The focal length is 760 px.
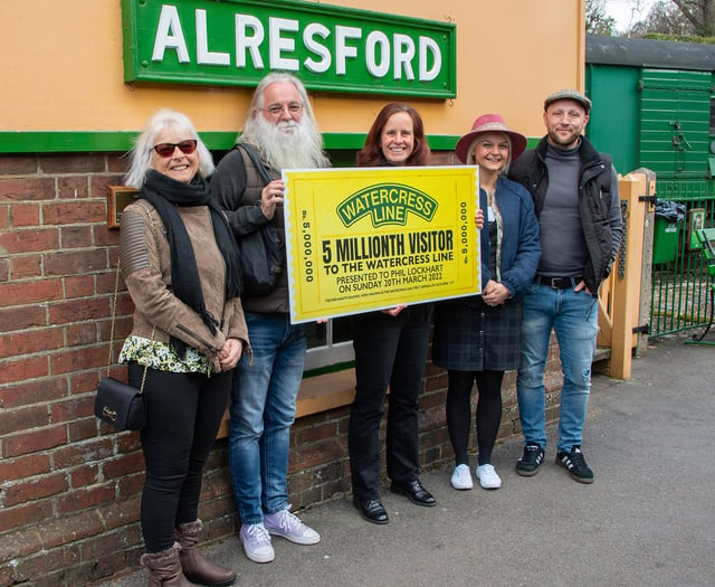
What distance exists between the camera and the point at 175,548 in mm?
3166

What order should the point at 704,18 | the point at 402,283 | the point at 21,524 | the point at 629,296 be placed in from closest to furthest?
the point at 21,524
the point at 402,283
the point at 629,296
the point at 704,18

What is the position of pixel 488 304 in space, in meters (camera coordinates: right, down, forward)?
(0.73, 0.06, 4.22)

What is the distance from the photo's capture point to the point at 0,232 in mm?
3027

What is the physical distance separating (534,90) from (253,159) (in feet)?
8.44

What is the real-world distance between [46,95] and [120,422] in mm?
1347

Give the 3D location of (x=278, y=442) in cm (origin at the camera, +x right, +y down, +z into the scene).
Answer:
(-39, 73, 375)

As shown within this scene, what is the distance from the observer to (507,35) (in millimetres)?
4996

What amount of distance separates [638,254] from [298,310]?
14.5ft

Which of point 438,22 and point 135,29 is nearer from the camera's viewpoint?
point 135,29

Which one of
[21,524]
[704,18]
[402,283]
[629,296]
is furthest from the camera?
[704,18]

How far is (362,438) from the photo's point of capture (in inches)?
157

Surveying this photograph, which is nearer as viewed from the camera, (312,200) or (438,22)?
(312,200)

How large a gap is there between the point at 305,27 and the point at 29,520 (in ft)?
8.65

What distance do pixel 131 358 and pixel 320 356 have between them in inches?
67.3

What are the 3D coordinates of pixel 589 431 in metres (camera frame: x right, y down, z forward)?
(1.66, 0.98, 5.47)

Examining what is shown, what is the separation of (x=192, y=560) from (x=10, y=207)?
1.68 metres

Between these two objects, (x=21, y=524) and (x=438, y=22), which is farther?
(x=438, y=22)

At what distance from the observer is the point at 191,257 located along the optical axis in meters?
2.97

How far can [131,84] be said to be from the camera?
3318mm

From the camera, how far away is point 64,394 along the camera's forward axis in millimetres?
3283

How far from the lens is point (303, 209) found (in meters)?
3.43

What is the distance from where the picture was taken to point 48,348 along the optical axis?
126 inches
